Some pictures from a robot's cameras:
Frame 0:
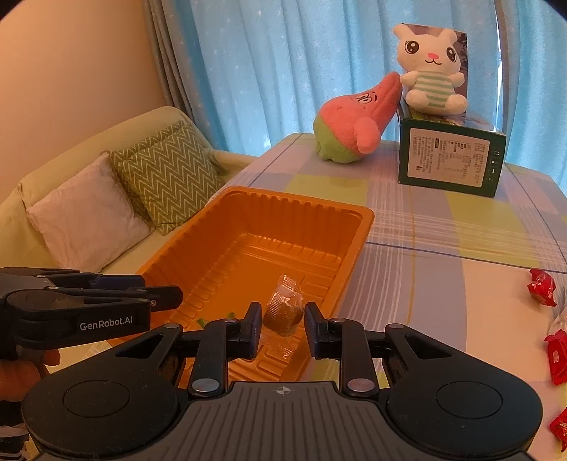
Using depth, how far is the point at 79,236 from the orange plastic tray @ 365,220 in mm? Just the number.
1024
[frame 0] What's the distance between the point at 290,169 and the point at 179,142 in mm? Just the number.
723
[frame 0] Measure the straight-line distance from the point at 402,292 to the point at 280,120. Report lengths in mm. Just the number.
939
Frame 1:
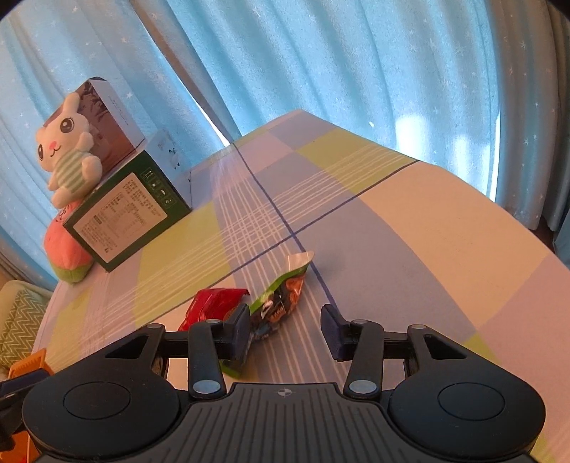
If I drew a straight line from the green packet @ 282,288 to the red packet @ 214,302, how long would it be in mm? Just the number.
58
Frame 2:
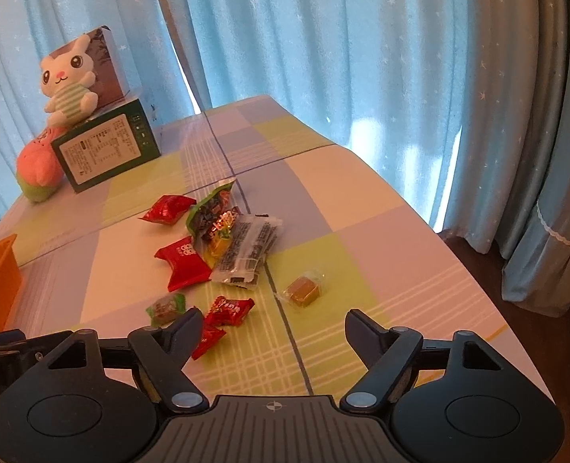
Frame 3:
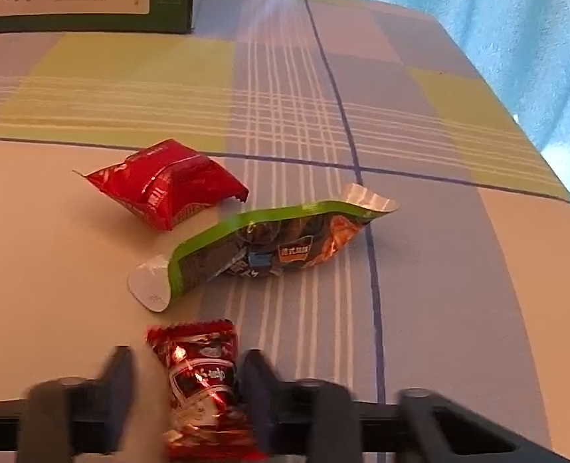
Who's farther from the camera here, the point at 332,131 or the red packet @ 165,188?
point at 332,131
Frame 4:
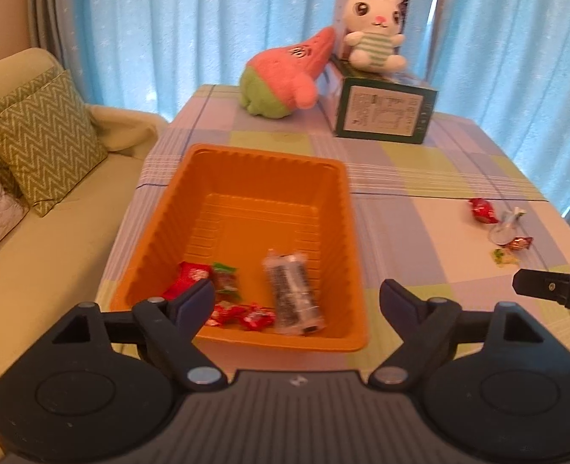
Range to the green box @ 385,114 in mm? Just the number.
577
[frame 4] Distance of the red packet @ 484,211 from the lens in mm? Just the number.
442
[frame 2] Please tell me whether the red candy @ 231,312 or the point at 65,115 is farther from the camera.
point at 65,115
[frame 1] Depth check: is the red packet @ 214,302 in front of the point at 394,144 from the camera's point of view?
Yes.
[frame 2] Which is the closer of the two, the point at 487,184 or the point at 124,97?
point at 124,97
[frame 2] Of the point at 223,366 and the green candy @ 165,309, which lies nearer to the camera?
point at 223,366
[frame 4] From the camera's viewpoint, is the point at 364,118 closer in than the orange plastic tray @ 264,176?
No.
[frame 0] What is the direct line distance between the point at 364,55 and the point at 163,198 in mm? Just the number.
921
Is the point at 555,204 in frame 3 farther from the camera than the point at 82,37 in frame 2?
No.
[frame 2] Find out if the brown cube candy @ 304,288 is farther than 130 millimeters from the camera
Yes.
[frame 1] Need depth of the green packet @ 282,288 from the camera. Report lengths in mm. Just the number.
198
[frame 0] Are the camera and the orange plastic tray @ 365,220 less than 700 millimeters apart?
Yes.
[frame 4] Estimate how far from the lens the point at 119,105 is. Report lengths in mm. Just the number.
1138
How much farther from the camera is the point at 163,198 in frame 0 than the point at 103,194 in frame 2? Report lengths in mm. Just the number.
529
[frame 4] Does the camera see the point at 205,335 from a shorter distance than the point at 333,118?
Yes.
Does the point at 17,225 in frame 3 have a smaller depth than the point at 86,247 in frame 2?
Yes.
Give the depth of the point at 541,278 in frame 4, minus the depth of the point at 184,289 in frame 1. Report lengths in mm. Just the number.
-118
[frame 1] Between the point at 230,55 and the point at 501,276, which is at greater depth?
point at 230,55
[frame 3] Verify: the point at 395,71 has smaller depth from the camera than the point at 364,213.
No.
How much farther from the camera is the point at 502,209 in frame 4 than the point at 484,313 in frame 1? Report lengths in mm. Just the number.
359
